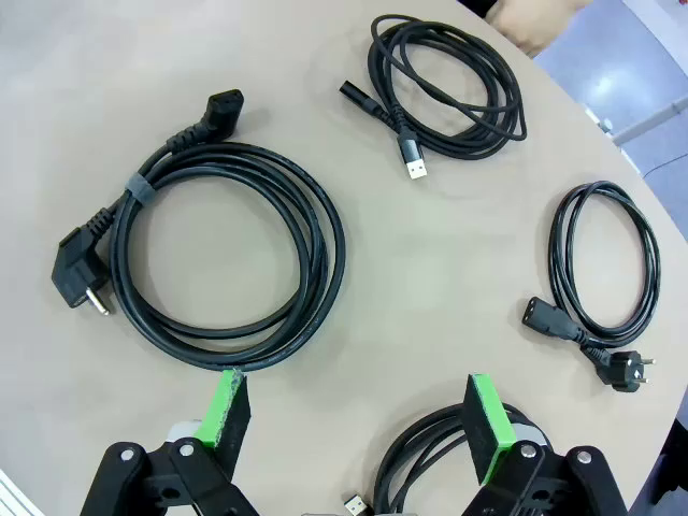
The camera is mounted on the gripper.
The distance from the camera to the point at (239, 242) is 25 centimeters.
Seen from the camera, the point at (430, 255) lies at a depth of 27 centimeters.
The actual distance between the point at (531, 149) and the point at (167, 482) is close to 35 centimeters.
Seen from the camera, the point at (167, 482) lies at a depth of 8 centimeters.
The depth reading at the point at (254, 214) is 26 centimeters.
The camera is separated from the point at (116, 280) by 22 centimeters.
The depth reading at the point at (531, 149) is 31 centimeters.
